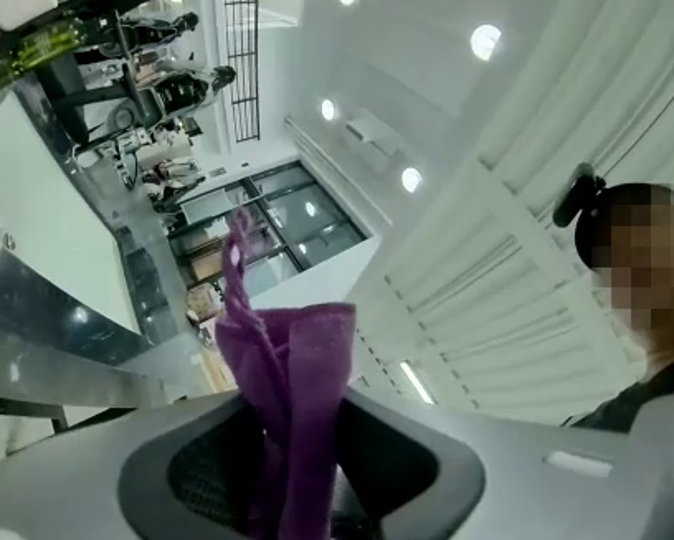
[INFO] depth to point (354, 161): 6.19 m
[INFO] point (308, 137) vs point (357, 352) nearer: point (357, 352)
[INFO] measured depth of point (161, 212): 4.81 m
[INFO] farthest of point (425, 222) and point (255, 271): point (255, 271)
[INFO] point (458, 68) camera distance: 3.34 m
